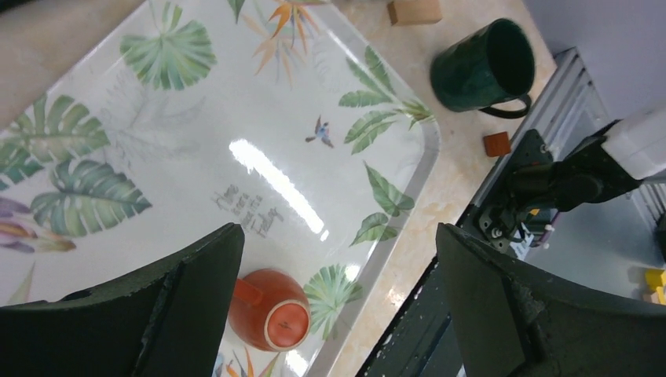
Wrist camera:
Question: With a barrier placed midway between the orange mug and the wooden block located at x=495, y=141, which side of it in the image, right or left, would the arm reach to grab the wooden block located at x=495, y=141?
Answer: right

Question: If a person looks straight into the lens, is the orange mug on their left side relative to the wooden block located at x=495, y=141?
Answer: no

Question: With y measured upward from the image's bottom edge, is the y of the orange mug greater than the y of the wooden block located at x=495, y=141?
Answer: no

